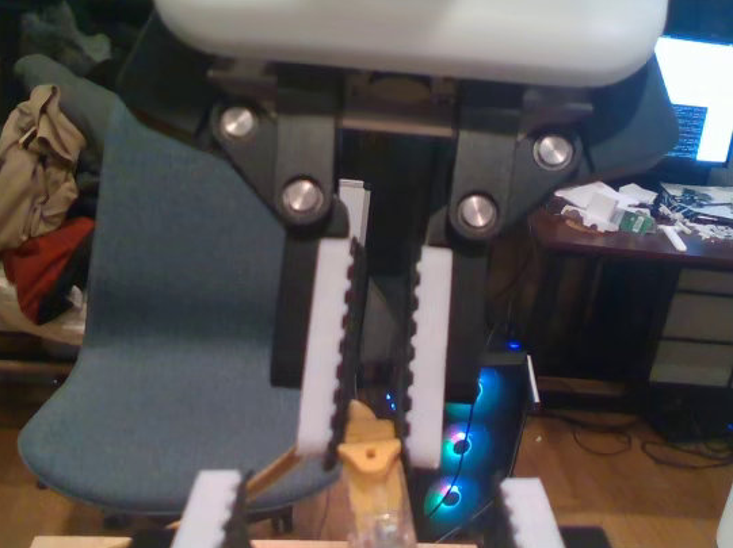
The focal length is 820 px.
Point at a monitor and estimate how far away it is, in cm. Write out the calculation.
Location: (706, 72)
Edges: (698, 162), (706, 40)
Apparent size = sqrt((706 - 698)^2 + (162 - 40)^2) = 122 px
True size: about 29.4 cm
Depth = focal length * true size / apparent size = 820 * 29.4 / 122 = 197.6 cm
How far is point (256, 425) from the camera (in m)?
1.336
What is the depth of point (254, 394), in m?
1.421
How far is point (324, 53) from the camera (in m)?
0.135
